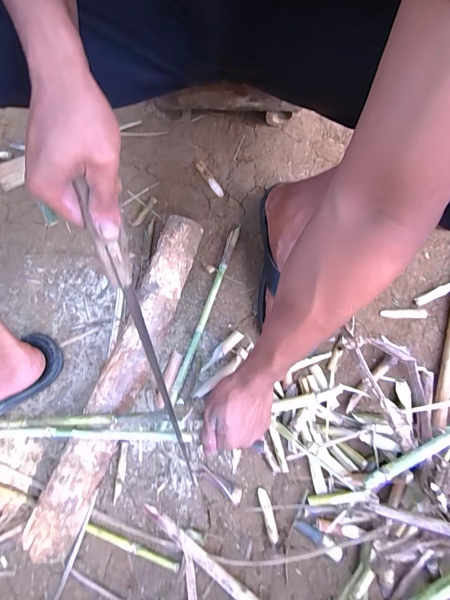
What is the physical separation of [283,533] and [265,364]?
290 mm

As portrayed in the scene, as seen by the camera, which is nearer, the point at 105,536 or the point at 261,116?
the point at 105,536

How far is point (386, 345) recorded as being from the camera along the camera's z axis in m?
0.498

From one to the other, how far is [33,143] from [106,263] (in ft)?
0.335

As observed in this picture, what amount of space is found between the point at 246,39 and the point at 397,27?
223 mm

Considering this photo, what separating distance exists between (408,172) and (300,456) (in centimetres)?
42.4

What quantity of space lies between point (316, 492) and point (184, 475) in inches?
7.55

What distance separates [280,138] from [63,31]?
0.454 meters

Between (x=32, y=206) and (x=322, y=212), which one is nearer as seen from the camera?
(x=322, y=212)

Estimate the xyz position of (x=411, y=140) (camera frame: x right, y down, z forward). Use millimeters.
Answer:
(102, -88, 186)

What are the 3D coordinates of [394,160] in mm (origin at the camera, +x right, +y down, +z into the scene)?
(100, -84, 201)

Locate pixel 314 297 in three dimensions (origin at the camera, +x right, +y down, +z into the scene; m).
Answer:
(0.078, -0.003, 0.299)

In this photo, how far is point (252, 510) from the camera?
0.489 m

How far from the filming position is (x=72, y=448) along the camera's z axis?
0.448 meters

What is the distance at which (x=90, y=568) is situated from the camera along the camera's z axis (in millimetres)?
478

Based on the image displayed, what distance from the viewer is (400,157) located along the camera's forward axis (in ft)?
0.647

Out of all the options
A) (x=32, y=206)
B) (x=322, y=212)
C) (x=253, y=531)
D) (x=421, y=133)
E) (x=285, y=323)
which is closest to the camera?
(x=421, y=133)

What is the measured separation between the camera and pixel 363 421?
50.9cm

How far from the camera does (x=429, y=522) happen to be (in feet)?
1.399

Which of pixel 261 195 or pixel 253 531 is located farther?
pixel 261 195

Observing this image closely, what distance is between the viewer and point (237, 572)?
1.585ft

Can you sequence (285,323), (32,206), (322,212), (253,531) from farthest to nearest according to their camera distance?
(32,206) → (253,531) → (285,323) → (322,212)

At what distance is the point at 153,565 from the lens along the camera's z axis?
472 mm
